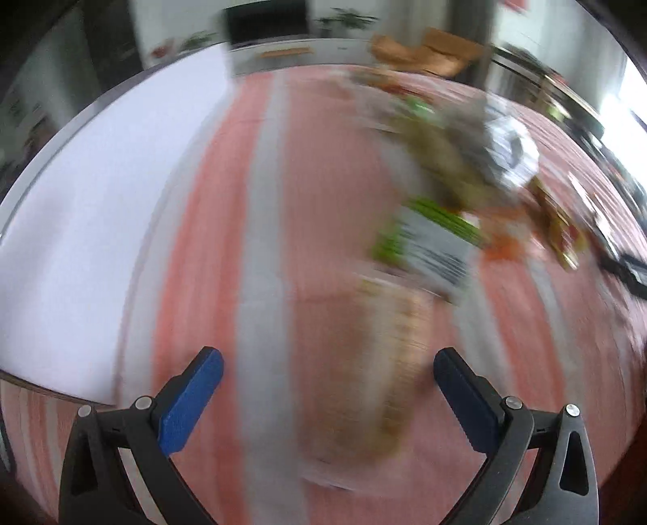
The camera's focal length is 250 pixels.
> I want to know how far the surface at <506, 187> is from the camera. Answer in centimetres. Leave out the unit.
11.4
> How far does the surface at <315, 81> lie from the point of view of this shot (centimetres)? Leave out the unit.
31.8
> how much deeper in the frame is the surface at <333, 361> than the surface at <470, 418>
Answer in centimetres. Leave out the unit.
4.5
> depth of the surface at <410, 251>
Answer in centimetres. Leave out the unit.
13.1
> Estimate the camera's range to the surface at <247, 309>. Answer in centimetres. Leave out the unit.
12.5
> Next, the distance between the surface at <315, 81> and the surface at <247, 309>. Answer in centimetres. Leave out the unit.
39.2
